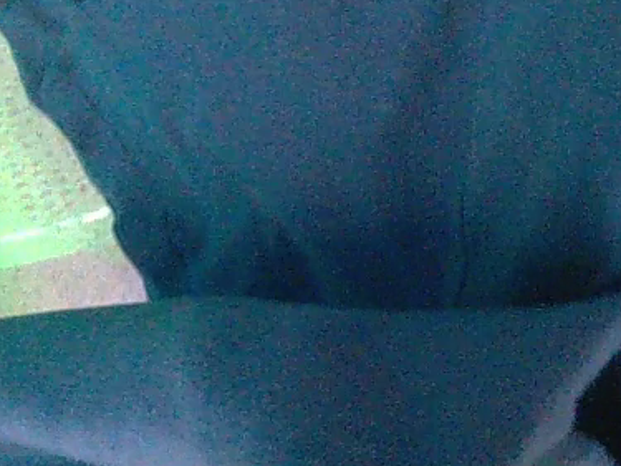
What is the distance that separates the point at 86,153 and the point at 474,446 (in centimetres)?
20.9

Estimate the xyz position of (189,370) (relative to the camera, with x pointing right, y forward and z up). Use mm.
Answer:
(-23, 124, -26)

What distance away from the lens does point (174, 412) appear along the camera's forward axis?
122 millimetres

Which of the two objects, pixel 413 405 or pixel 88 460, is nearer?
pixel 413 405

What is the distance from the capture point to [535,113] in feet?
0.415

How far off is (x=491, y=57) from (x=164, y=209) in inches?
5.76

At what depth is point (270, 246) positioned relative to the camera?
0.652 feet

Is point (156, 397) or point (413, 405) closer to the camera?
point (413, 405)

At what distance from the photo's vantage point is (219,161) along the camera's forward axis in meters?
0.200

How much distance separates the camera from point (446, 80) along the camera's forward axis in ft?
0.459

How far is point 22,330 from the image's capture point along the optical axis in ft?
0.558

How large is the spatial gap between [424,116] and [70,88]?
0.157 m

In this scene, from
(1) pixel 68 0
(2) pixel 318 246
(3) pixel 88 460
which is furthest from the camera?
(1) pixel 68 0

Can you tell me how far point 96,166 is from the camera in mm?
255

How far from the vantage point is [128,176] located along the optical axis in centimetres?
25.1

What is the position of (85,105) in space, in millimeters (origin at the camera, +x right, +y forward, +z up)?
(-82, 252, 46)

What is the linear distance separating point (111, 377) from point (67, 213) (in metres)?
0.203

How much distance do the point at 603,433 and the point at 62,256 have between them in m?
0.296

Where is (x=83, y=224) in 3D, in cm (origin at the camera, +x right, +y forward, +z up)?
(-10.5, 31.6, 0.3)

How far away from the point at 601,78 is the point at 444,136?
3.8 cm

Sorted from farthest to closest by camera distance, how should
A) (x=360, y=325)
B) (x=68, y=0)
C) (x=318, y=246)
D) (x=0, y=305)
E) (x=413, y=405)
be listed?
(x=0, y=305) → (x=68, y=0) → (x=318, y=246) → (x=360, y=325) → (x=413, y=405)

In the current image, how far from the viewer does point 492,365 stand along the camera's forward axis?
103 millimetres

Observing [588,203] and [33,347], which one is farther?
[33,347]
